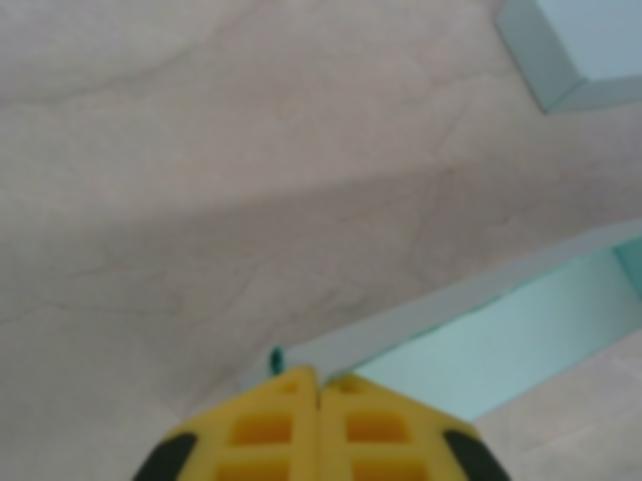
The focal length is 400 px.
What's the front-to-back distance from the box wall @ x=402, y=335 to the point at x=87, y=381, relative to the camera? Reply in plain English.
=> By about 91 millimetres.
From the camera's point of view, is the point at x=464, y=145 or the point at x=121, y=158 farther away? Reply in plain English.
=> That would be the point at x=464, y=145.
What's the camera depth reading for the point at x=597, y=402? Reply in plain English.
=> The depth is 258 millimetres.
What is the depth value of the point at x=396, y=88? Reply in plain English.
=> That's 300 millimetres.
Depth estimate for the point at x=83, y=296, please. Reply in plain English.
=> It's roughly 195 millimetres from the lens.
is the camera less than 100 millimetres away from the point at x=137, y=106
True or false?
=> false
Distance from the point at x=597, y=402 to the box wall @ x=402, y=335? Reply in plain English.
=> It's about 248 millimetres.
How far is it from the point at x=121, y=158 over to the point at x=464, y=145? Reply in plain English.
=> Estimated: 240 millimetres.
